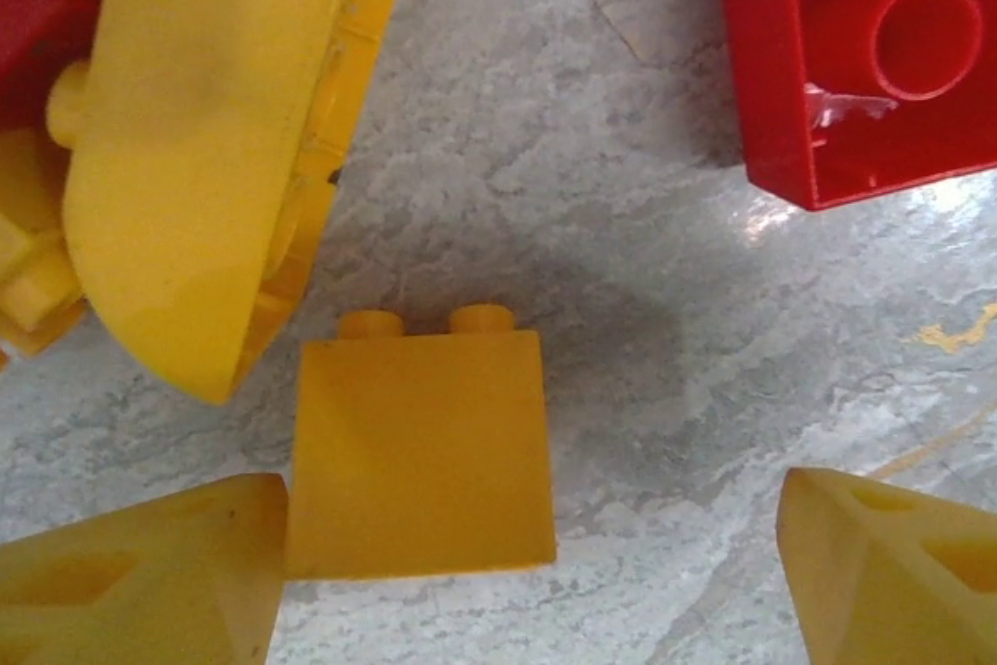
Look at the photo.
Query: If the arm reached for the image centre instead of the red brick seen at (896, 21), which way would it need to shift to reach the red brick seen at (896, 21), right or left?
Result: right
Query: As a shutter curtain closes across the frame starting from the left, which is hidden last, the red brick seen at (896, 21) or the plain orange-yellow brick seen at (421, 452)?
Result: the red brick
